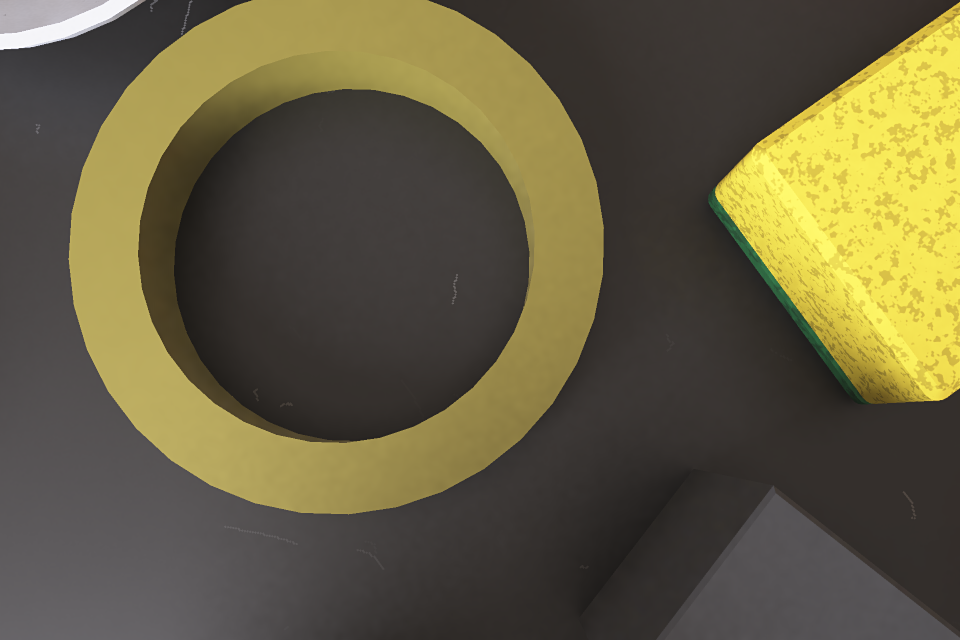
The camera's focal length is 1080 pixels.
In camera coordinates, point <326, 29> has a depth of 21 cm.
Between point <862, 623> and point <111, 124>, the more distant from the lens is point <111, 124>.
Seen from the camera, point <238, 348> lies at a depth of 23 cm.
Point <929, 10> and point <862, 623> are 14 cm apart.
Along the camera's viewing axis, point <929, 10> is 24 cm out.
Point <246, 466> lies at roughly 20 cm from the camera.
The camera sees point <24, 26> at a depth of 22 cm.
